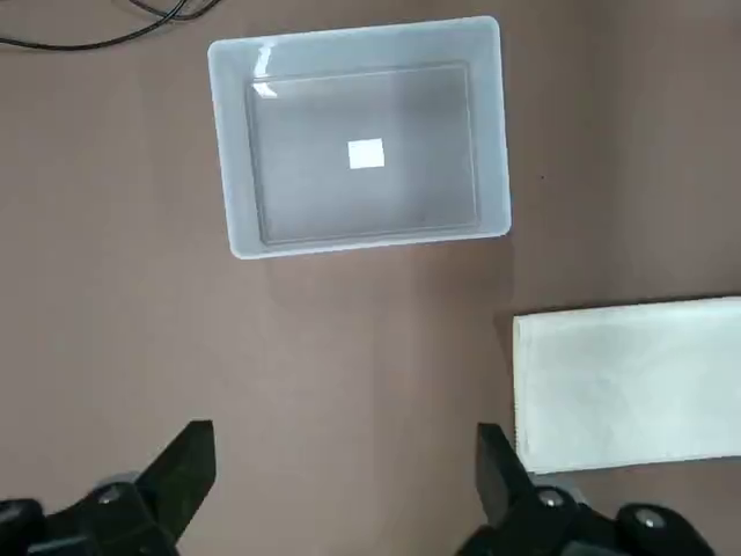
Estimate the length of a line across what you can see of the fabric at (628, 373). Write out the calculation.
True size ~ 22.8 cm
Edges: (623, 307), (636, 463)
Size in pixels = sqrt((636 - 623)**2 + (463 - 307)**2) = 157 px
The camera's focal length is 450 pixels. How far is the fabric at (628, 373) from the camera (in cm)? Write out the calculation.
Distance from the camera = focal length * true size / size in pixels = 450 * 22.8 / 157 = 65.4 cm
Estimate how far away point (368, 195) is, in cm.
61.1
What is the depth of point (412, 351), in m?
0.63
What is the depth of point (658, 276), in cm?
62.1
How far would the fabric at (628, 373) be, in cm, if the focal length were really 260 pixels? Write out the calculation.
Distance from the camera = focal length * true size / size in pixels = 260 * 22.8 / 157 = 37.8 cm
